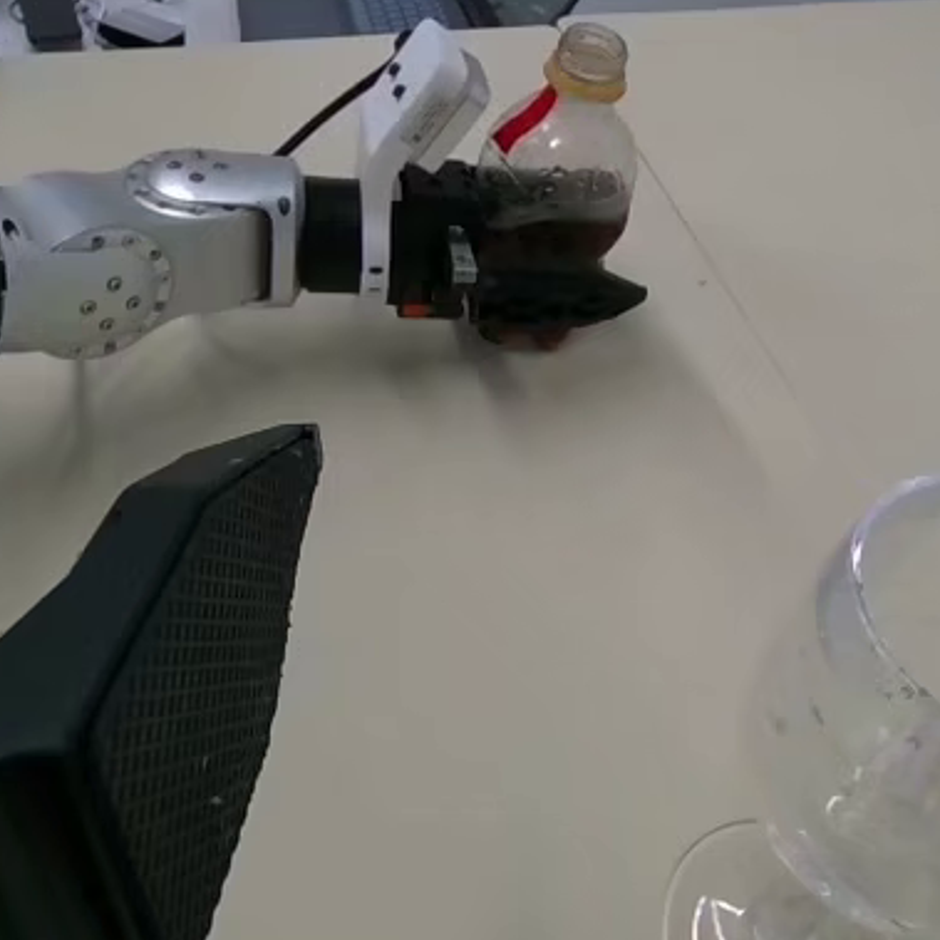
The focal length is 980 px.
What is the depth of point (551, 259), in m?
0.422
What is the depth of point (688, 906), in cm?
28.4
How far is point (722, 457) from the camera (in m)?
0.416
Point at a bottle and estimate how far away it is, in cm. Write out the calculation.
Pixel: (554, 172)
Edge pixels: (555, 51), (560, 259)
Apparent size = √((560 − 555)² + (259 − 51)²) = 208 px
True size ≈ 8.6 cm
Depth = focal length × true size ÷ apparent size = 980 × 8.6 ÷ 208 = 40.5 cm
